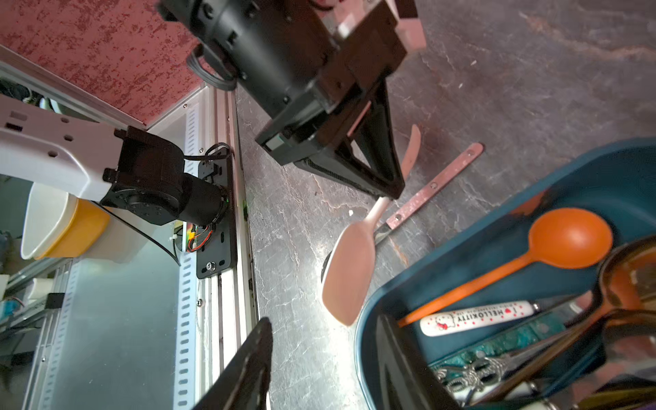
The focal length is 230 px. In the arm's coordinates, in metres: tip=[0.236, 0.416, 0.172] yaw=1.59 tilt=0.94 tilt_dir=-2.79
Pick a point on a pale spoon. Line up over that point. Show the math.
Pale spoon: at (349, 270)
Going straight down, the gripper lands at: (389, 317)
Offset right in the image ≈ -0.004 m
Offset up in the image ≈ 0.029 m
Image right, in the arm's axes = (cos(yaw), sin(yaw)) = (cos(1.59), sin(1.59)) = (-0.019, 1.000)
Image up, in the arm's axes = (-sin(yaw), cos(yaw)) = (-1.000, -0.019)
Move = offset right × image right + offset up × image up = -0.004 × (-0.019, 1.000) + 0.029 × (-1.000, -0.019) = (-0.029, -0.005) m
New position = tip + move = (0.236, 0.416) + (-0.029, -0.005) = (0.207, 0.411) m
Length of the move = √((-0.029)² + (-0.005)²) = 0.029 m
Lined up already (within 0.02 m)? 0.029 ≥ 0.02, so no
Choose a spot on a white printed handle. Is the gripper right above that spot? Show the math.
White printed handle: at (475, 318)
Going straight down, the gripper lands at: (389, 317)
Offset right in the image ≈ 0.070 m
Offset up in the image ≈ 0.002 m
Image right, in the arm's axes = (cos(yaw), sin(yaw)) = (cos(1.59), sin(1.59)) = (-0.019, 1.000)
Image up, in the arm's axes = (-sin(yaw), cos(yaw)) = (-1.000, -0.019)
Move = offset right × image right + offset up × image up = 0.070 × (-0.019, 1.000) + 0.002 × (-1.000, -0.019) = (-0.003, 0.070) m
New position = tip + move = (0.236, 0.416) + (-0.003, 0.070) = (0.233, 0.486) m
Length of the move = √((-0.003)² + 0.070²) = 0.070 m
Lined up (within 0.02 m)? 0.070 ≥ 0.02, so no
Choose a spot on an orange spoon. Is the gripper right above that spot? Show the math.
Orange spoon: at (568, 241)
Going straight down, the gripper lands at: (389, 317)
Offset right in the image ≈ 0.139 m
Offset up in the image ≈ 0.051 m
Image right, in the arm's axes = (cos(yaw), sin(yaw)) = (cos(1.59), sin(1.59)) = (-0.019, 1.000)
Image up, in the arm's axes = (-sin(yaw), cos(yaw)) = (-1.000, -0.019)
Move = offset right × image right + offset up × image up = 0.139 × (-0.019, 1.000) + 0.051 × (-1.000, -0.019) = (-0.054, 0.138) m
New position = tip + move = (0.236, 0.416) + (-0.054, 0.138) = (0.182, 0.554) m
Length of the move = √((-0.054)² + 0.138²) = 0.148 m
Lined up (within 0.02 m)? 0.148 ≥ 0.02, so no
